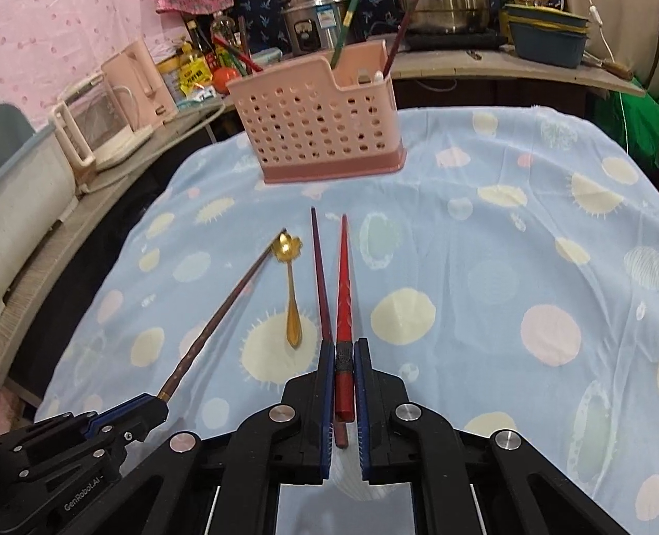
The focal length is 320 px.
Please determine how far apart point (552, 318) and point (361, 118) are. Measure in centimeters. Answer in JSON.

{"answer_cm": 26.4}

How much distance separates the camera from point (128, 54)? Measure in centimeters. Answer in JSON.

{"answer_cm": 52.4}

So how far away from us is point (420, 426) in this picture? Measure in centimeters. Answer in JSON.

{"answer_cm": 6.5}

